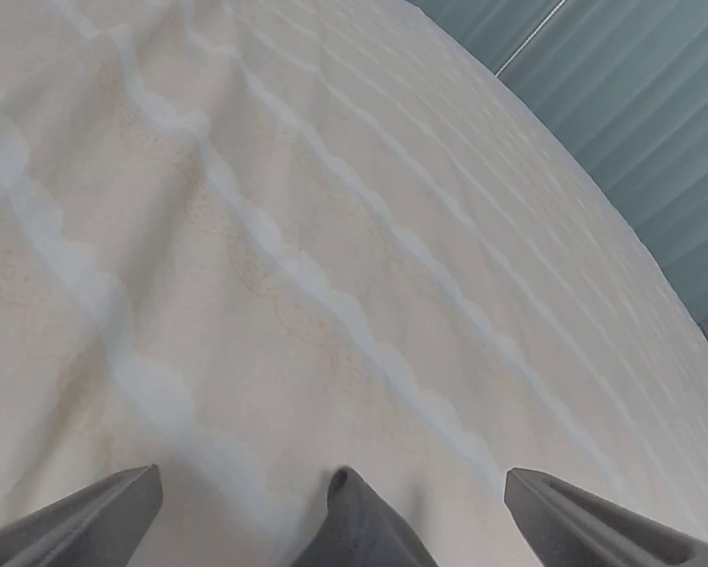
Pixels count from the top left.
Between the spot at pixel (460, 151) and the spot at pixel (322, 70), the greater distance from the camera belongs to the spot at pixel (460, 151).
The range from the camera to the spot at pixel (625, 315) is 16 inches.
The spot at pixel (469, 386) has a depth from the camera of 7 inches.
